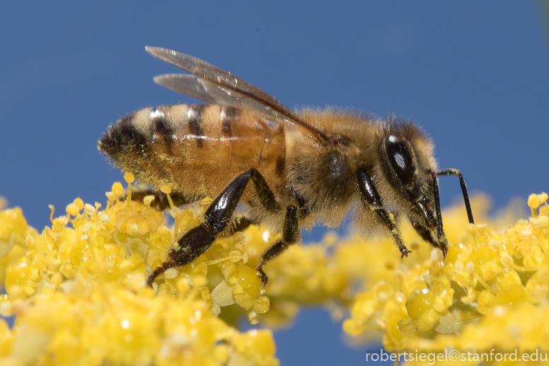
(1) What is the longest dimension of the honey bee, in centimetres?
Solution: Best guess, 1.4 cm.
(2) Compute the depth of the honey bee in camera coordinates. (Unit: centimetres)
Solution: 4.1 cm from the camera.
